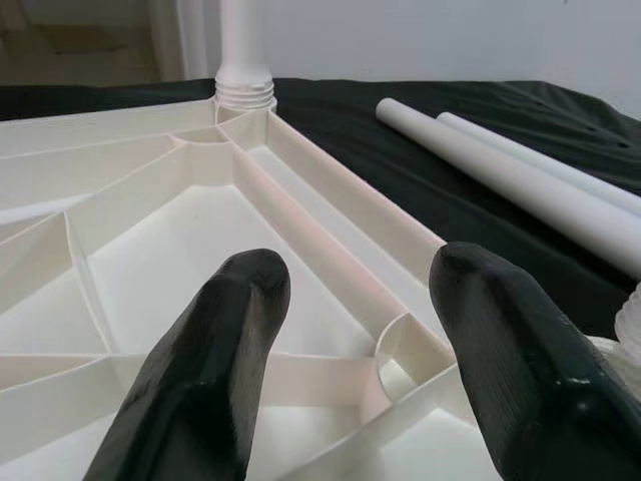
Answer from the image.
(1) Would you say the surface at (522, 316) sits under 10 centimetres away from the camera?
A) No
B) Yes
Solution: B
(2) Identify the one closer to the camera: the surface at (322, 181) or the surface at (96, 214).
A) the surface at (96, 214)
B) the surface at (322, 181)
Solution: A
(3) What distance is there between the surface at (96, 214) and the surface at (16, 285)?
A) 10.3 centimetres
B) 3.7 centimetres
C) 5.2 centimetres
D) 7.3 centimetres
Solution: C
